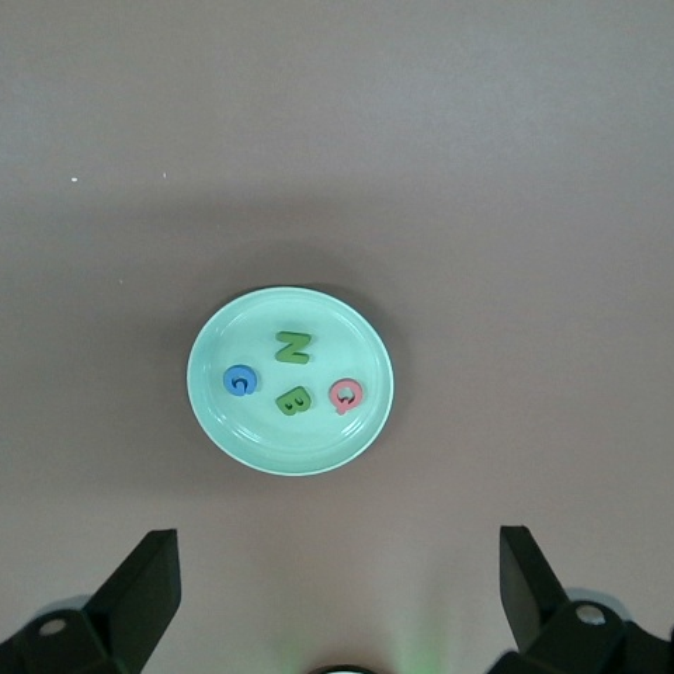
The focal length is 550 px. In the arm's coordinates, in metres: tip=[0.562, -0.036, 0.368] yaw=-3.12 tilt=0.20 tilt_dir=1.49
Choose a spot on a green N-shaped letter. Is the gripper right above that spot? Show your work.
Green N-shaped letter: at (295, 340)
Where the gripper would land: (367, 279)
Error right in the picture: about -0.071 m
Error up in the picture: about -0.057 m
Picture right, in the arm's axes = (cos(yaw), sin(yaw)) = (cos(-3.12), sin(-3.12)) = (-1.000, -0.022)
Picture up, in the arm's axes = (-sin(yaw), cos(yaw)) = (0.022, -1.000)
Move = error right * picture right + error up * picture up = -0.071 * (-1.000, -0.022) + (-0.057) * (0.022, -1.000) = (0.070, 0.059) m
Goal = tip + move = (0.562, -0.036) + (0.070, 0.059) = (0.632, 0.023) m
Length of the move = sqrt(0.070^2 + 0.059^2) = 0.092 m
Lined up (within 0.02 m)? 0.092 >= 0.02, so no
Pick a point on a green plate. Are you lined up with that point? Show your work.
Green plate: at (289, 371)
Where the gripper would land: (367, 279)
Error right in the picture: about -0.079 m
Error up in the picture: about -0.091 m
Picture right, in the arm's axes = (cos(yaw), sin(yaw)) = (cos(-3.12), sin(-3.12)) = (-1.000, -0.022)
Picture up, in the arm's axes = (-sin(yaw), cos(yaw)) = (0.022, -1.000)
Move = error right * picture right + error up * picture up = -0.079 * (-1.000, -0.022) + (-0.091) * (0.022, -1.000) = (0.077, 0.093) m
Goal = tip + move = (0.562, -0.036) + (0.077, 0.093) = (0.639, 0.057) m
Length of the move = sqrt(0.077^2 + 0.093^2) = 0.121 m
Lined up (within 0.02 m)? 0.121 >= 0.02, so no
